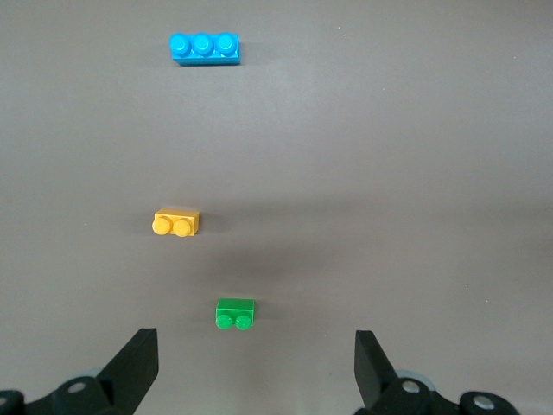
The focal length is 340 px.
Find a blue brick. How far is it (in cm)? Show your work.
Location: (202, 47)
Edges: (170, 49), (238, 49)
Size in pixels = 238 − 170 = 68 px
True size ≈ 9.4 cm
Depth = focal length × true size ÷ size in pixels = 340 × 9.4 ÷ 68 = 47.0 cm
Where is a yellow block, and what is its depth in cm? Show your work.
Location: (169, 220)
Edges: (154, 220), (198, 224)
Size in pixels = √((198 − 154)² + (224 − 220)²) = 44 px
True size ≈ 6.6 cm
Depth = focal length × true size ÷ size in pixels = 340 × 6.6 ÷ 44 = 51.0 cm
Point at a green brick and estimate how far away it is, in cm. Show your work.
Location: (235, 311)
Edges: (216, 313), (253, 314)
Size in pixels = √((253 − 216)² + (314 − 313)²) = 37 px
True size ≈ 6.2 cm
Depth = focal length × true size ÷ size in pixels = 340 × 6.2 ÷ 37 = 57.0 cm
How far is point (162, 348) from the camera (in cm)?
61.4
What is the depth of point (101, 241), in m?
0.563
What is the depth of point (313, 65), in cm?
51.4
